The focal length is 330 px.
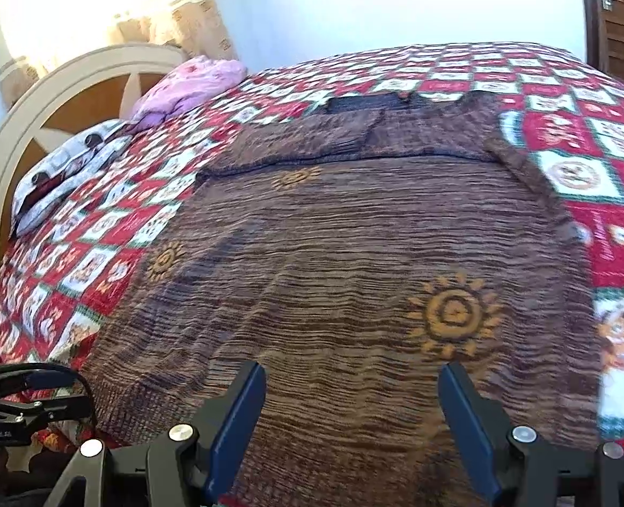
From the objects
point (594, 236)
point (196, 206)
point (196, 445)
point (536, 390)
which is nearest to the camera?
point (196, 445)

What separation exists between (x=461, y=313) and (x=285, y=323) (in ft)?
0.361

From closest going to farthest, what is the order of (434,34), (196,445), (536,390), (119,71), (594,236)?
(196,445) < (536,390) < (594,236) < (119,71) < (434,34)

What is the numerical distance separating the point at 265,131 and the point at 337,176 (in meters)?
0.226

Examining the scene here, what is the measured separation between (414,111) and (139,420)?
1.524 ft

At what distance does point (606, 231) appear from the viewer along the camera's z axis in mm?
169

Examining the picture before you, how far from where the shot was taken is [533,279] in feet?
0.544

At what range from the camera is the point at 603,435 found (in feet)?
0.282

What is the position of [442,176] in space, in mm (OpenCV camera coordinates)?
(116, -71, 275)

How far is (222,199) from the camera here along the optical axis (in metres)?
0.370

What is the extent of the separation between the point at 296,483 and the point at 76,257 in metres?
0.491

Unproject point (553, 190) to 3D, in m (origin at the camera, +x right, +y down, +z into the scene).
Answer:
(0.186, -0.054, 0.203)

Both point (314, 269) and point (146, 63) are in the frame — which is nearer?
point (314, 269)

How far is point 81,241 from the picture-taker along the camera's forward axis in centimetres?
47.2

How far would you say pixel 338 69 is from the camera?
3.148 ft

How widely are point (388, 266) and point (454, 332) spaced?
0.068 m

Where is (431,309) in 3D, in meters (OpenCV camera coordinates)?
(0.068, 0.032, 0.179)

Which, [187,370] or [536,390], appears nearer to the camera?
[536,390]

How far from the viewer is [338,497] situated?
0.365 ft

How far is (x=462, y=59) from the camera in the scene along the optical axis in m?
0.737

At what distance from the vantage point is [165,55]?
1517 mm

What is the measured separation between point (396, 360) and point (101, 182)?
924mm

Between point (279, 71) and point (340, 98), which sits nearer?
point (340, 98)
